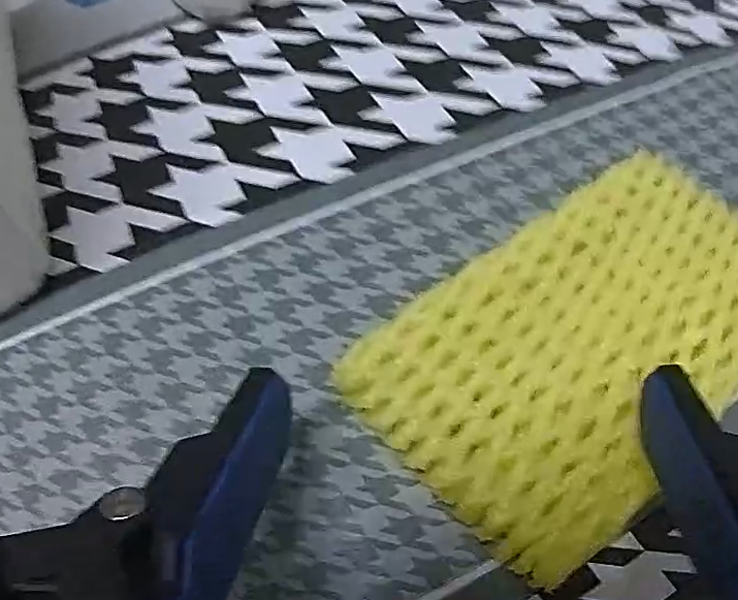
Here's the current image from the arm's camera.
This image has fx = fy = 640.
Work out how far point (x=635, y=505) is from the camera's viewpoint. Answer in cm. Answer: That's 11.4 cm.
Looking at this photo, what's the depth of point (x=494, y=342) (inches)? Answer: Looks like 5.4 in.
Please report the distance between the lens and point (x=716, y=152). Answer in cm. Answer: I'd estimate 18.5 cm.
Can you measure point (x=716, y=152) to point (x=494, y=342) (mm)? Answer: Around 115 mm.
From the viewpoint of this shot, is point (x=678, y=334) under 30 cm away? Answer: Yes.
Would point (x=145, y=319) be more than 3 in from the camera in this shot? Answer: Yes.
